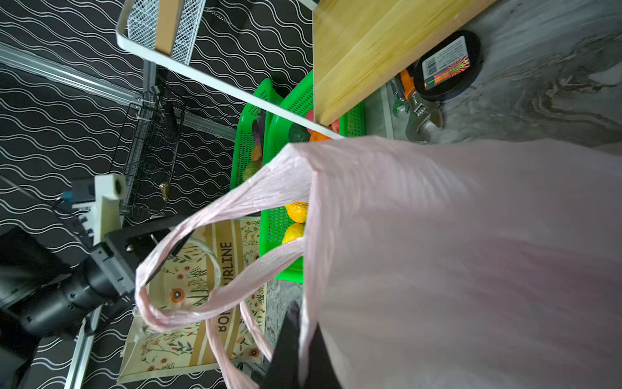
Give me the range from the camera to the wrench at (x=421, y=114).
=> Its depth is about 32.0 cm.
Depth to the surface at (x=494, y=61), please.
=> Estimated at 26.6 cm.
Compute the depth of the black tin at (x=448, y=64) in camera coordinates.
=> About 28.9 cm.
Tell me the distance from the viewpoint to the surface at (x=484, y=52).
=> Estimated at 27.6 cm.
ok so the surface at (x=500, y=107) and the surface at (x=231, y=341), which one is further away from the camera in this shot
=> The surface at (x=231, y=341) is farther.
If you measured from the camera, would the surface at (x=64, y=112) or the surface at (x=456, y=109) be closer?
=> Pretty sure it's the surface at (x=456, y=109).
